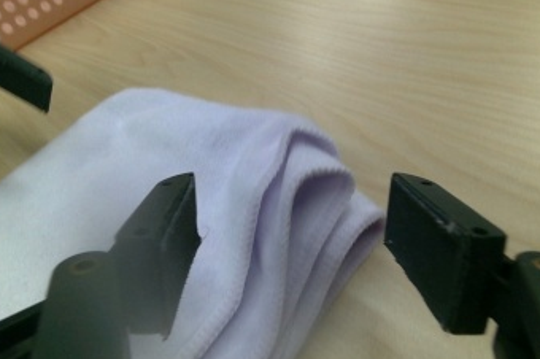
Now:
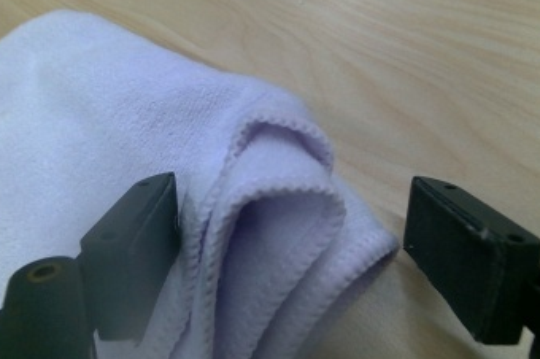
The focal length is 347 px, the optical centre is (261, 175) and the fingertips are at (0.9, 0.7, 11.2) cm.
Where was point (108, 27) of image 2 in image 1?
[174, 95]
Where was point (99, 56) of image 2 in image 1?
[172, 111]
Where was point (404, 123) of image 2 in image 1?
[380, 150]
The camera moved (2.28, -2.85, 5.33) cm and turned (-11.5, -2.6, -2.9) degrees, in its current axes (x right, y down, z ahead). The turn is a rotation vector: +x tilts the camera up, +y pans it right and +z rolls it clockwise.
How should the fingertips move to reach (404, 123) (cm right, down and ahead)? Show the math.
In image 1: (380, 150)
Lens distortion: small
Corrected for the turn = (380, 150) rotated by (11.5, 2.6, 2.9) degrees = (405, 84)
Parallax in y = 84 - 123 = -39 px
Pixels from centre = 84 - 175 = -91 px
Depth = (focal length * move down - pixels from centre * move ahead) / parallax = (347 * (-2.85) - (-91) * 5.33) / (-39) = (-988.95 - (-485.03)) / (-39) = -503.92 / (-39) = 12.9 cm
Right of the camera = (x - centre x) * depth / focal length = (404 - 261) * 12.9 / 347 = 5.3 cm
Down from the camera = (y - centre y) * depth / focal length = (123 - 175) * 12.9 / 347 = -1.9 cm
From the fingertips = (right, down, depth) - fingertips = (5.3, -1.9, 12.9) - (0.9, 0.7, 11.2) = (4.4, -2.6, 1.7) cm
Between the fingers? no
